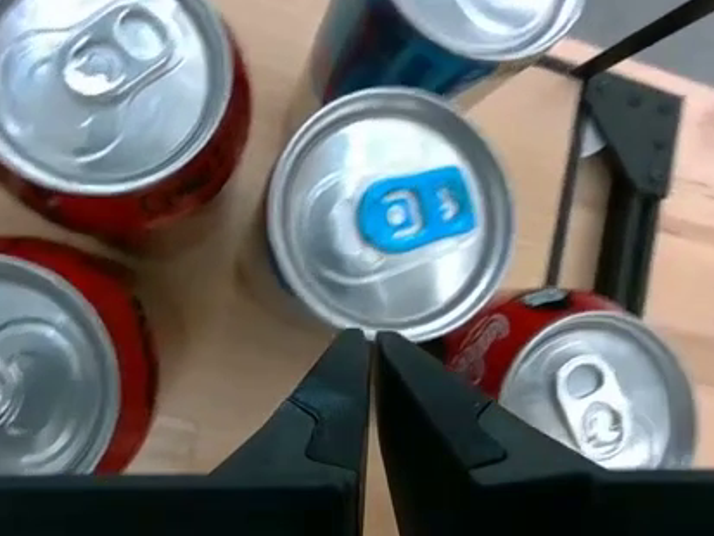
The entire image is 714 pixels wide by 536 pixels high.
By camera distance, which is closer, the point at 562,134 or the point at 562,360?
the point at 562,360

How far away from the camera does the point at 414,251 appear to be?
4.59 inches

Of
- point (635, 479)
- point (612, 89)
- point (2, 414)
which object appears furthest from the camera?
point (612, 89)

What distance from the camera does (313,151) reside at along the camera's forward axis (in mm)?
115

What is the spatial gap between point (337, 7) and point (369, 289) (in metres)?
0.077

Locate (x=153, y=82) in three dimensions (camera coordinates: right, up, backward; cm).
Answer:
(-4.2, 3.9, -11.4)

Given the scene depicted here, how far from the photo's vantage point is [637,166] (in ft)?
1.026

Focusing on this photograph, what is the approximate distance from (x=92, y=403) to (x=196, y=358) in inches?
5.94

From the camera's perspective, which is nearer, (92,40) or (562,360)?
(92,40)

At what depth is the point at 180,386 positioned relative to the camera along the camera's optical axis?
0.261m

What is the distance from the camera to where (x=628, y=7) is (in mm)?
1323

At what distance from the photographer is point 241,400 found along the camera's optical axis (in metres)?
0.271

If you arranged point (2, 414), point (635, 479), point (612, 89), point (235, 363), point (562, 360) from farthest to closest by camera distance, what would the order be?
point (612, 89) > point (235, 363) > point (562, 360) > point (2, 414) > point (635, 479)

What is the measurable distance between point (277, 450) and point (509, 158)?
0.772ft

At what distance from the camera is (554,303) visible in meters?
0.143

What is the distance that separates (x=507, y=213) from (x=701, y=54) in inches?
62.02

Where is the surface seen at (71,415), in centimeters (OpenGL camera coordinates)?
(-5.6, -2.9, -10.7)

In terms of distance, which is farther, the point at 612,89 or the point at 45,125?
the point at 612,89

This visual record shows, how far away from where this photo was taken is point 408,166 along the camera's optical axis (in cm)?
11.8

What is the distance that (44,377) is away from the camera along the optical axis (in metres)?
0.107

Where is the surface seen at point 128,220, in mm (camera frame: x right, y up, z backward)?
(-51, 11, -122)

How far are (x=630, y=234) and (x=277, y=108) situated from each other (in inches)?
8.05

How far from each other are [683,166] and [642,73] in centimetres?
6.2
